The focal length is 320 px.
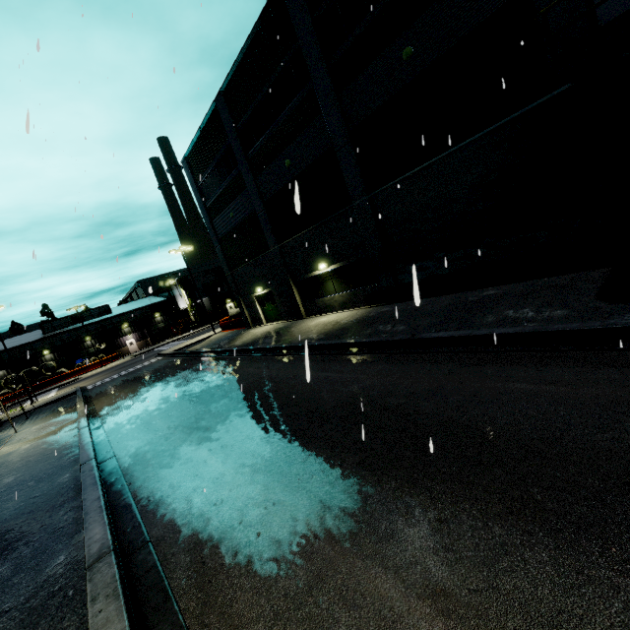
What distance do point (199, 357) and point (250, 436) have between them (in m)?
16.5

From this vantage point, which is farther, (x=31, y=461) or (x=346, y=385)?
(x=31, y=461)

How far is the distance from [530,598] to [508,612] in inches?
8.2

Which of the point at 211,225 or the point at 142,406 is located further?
the point at 211,225

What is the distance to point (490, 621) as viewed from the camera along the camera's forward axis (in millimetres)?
2346

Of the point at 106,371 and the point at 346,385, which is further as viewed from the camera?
the point at 106,371

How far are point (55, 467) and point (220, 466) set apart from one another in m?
7.91

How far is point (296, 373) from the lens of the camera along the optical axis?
33.4ft

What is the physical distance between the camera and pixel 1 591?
487cm

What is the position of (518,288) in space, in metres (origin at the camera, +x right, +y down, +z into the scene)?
(6.58, -0.84, 10.20)

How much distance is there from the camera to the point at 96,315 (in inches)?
2350

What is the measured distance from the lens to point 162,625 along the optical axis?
3168 mm

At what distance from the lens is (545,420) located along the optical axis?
4164mm

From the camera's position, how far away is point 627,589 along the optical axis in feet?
7.39

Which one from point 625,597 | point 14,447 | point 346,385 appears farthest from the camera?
point 14,447

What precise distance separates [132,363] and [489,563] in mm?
41914

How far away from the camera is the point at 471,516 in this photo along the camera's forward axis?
3.22 meters

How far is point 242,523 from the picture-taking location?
169 inches

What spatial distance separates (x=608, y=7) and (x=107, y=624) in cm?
1470

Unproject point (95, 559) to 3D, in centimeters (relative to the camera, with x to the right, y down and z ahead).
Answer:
(-291, 325, 418)

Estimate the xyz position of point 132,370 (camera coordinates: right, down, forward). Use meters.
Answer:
(-17.18, 5.23, 29.64)

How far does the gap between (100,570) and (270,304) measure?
2111 centimetres

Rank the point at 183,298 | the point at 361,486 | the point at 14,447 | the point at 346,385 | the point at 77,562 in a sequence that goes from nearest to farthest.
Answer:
the point at 361,486 < the point at 77,562 < the point at 346,385 < the point at 14,447 < the point at 183,298
